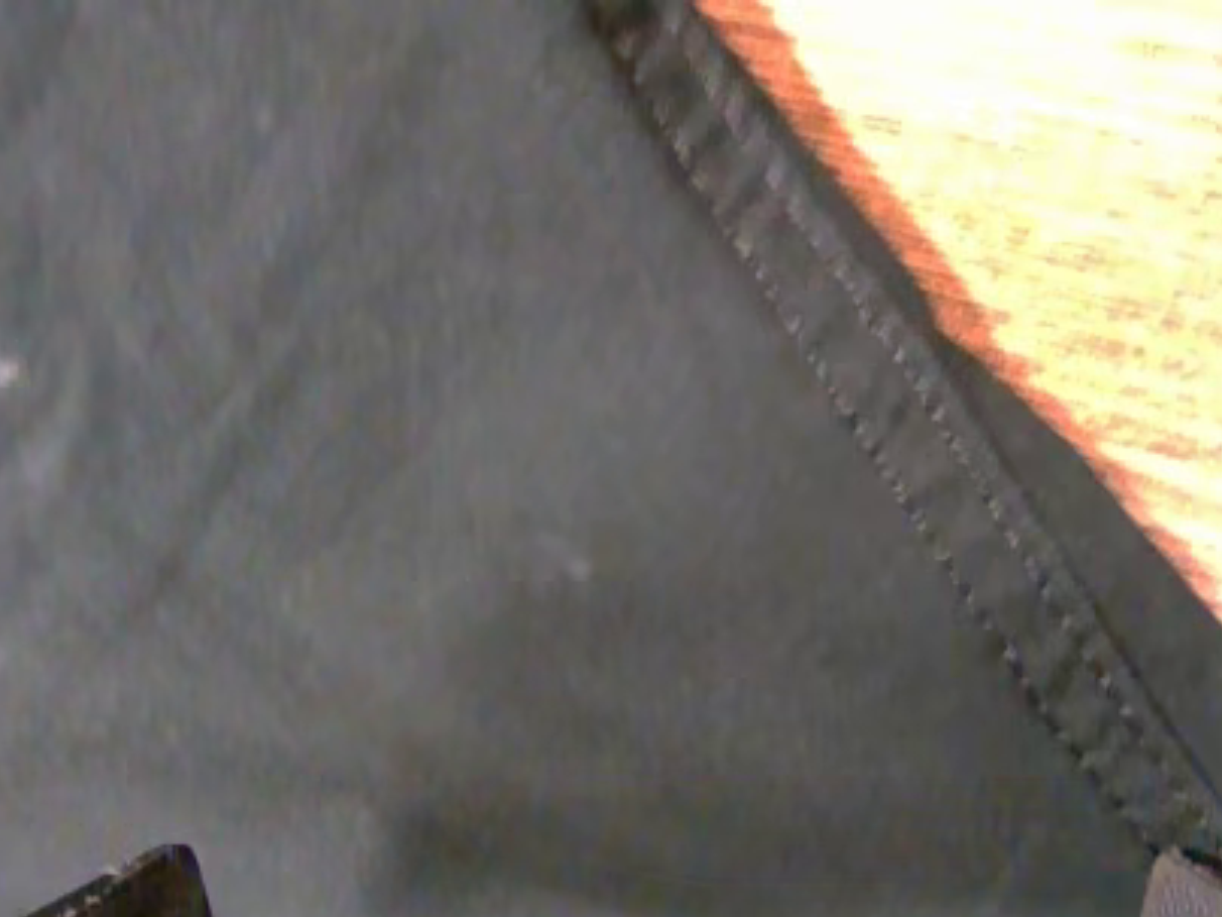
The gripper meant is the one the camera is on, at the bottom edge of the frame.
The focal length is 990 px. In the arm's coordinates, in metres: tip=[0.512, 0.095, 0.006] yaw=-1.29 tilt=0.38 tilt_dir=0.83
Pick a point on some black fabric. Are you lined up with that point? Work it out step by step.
Black fabric: pixel (346, 455)
Where the gripper would land: (722, 846)
Error right in the image ≈ -0.045 m
Error up in the image ≈ 0.042 m
Image right, in the arm's axes = (cos(yaw), sin(yaw)) = (cos(-1.29), sin(-1.29)) = (0.277, -0.961)
Image up, in the arm's axes = (-sin(yaw), cos(yaw)) = (0.961, 0.277)
Move = error right × image right + error up × image up = -0.045 × (0.277, -0.961) + 0.042 × (0.961, 0.277) = (0.028, 0.055) m
Target = tip + move = (0.512, 0.095) + (0.028, 0.055) = (0.540, 0.150) m
Distance to move = √(0.028² + 0.055²) = 0.062 m
Lined up (within 0.02 m)? 0.062 ≥ 0.02, so no
